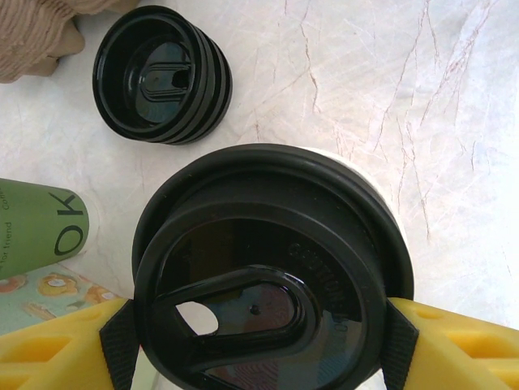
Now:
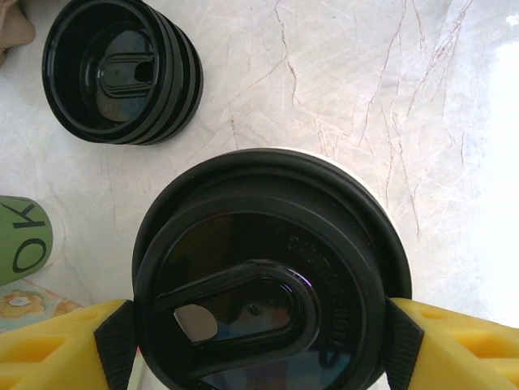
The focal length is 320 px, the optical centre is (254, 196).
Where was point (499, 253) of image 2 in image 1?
[506, 258]
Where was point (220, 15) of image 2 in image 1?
[250, 29]
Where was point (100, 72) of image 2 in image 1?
[142, 78]
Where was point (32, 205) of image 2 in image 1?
[73, 196]
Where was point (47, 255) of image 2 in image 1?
[83, 242]
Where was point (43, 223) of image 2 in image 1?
[81, 213]
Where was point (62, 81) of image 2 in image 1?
[109, 85]
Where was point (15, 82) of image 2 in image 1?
[64, 86]
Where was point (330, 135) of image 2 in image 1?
[347, 141]
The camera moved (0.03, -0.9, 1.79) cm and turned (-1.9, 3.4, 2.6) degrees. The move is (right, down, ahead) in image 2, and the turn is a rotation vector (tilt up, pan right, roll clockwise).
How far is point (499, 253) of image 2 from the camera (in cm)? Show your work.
Same point in image 1: (506, 258)
Lens distortion: small
Corrected for the turn = (506, 258) rotated by (1.9, -3.4, -2.6) degrees = (478, 234)
Shift in x = 478 - 499 = -21 px
Pixels from centre = 478 - 254 = 224 px
Depth = (focal length * move right - pixels from centre * move ahead) / shift = (320 * 0.03 - 224 * 1.79) / (-21) = (9.6 - 400.96) / (-21) = -391.36 / (-21) = 18.6 cm
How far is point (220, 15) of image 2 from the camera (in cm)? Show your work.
Same point in image 1: (250, 29)
Lens distortion: small
Corrected for the turn = (250, 29) rotated by (1.9, -3.4, -2.6) degrees = (223, 15)
Shift in x = 223 - 220 = 3 px, too small to triangulate
Depth ≈ 23.0 cm
